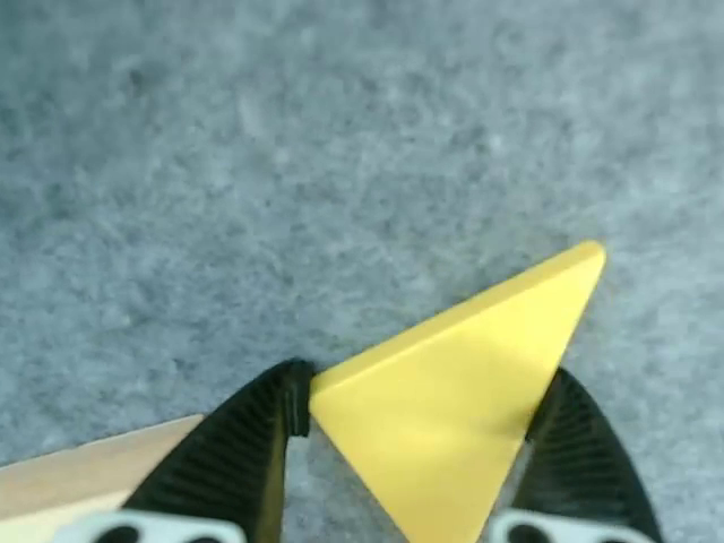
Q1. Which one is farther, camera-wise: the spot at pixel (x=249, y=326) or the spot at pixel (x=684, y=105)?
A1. The spot at pixel (x=249, y=326).

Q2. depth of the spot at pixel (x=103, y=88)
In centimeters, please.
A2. 9.6 centimetres.

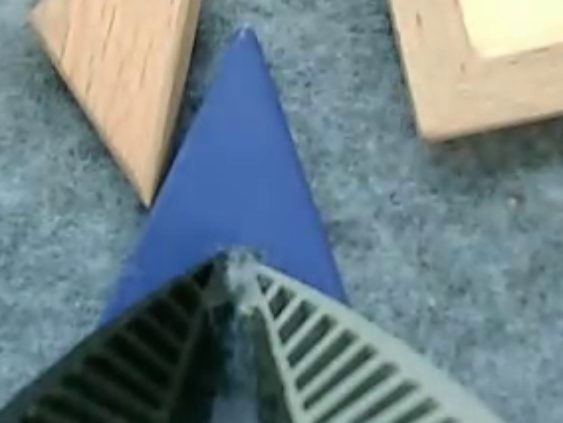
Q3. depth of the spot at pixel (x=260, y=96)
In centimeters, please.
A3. 12.8 centimetres.

